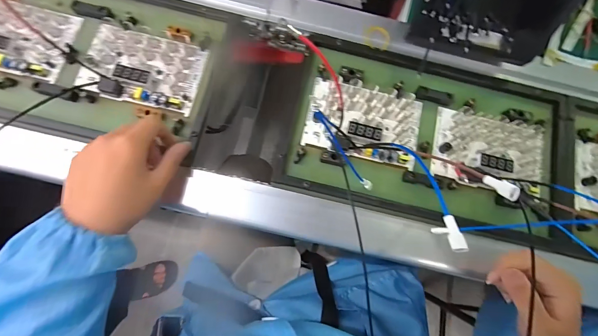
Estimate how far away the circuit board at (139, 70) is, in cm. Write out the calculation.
Endpoints: (85, 55), (199, 83)
Actual size ≈ 13.8 cm
Size in the image = √((199 - 85)² + (83 - 55)²) = 117 px
Focal length ≈ 300 px
Distance from the camera = focal length · actual size / size in the image = 300 · 13.8 / 117 = 35.4 cm
